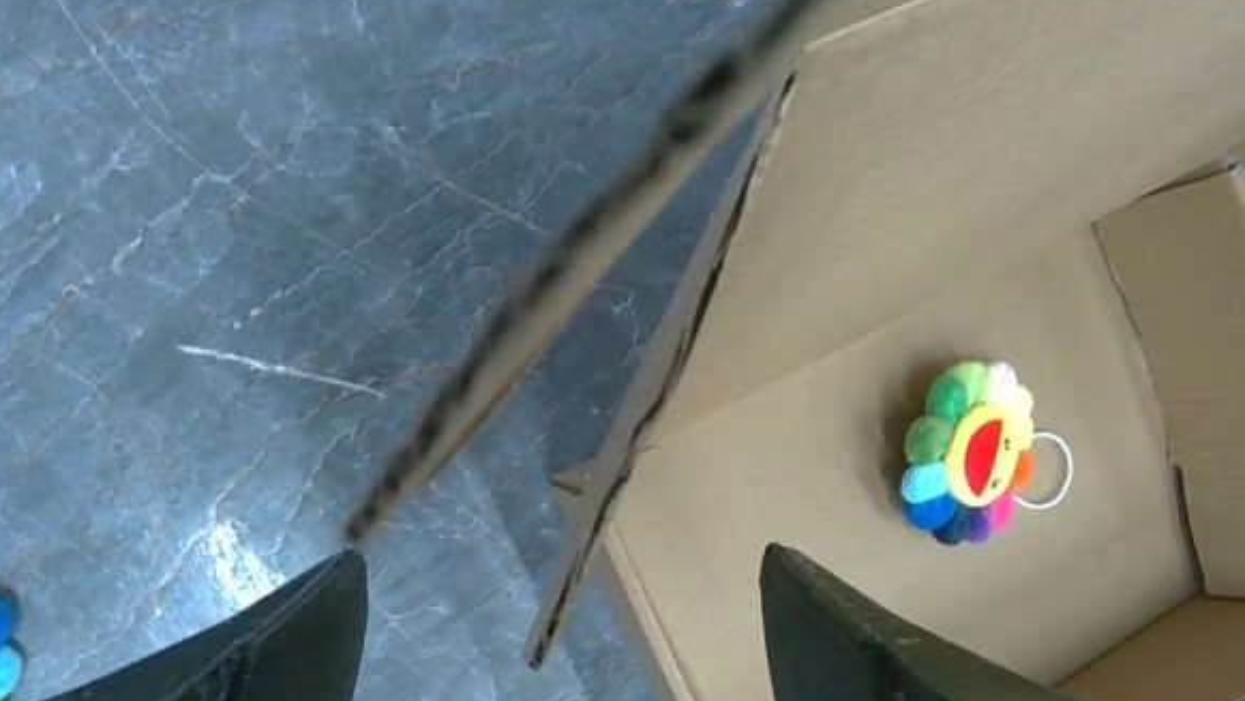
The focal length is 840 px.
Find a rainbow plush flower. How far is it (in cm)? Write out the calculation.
Position in the image: (967, 451)
Opposite edges: (962, 542), (974, 362)
Size in pixels = √((974 - 962)² + (542 - 362)²) = 180 px
Real size ≈ 6.9 cm
Distance = focal length · real size / size in pixels = 840 · 6.9 / 180 = 32.2 cm
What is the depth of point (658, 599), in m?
0.314
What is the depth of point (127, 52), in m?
0.268
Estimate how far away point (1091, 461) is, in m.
0.363
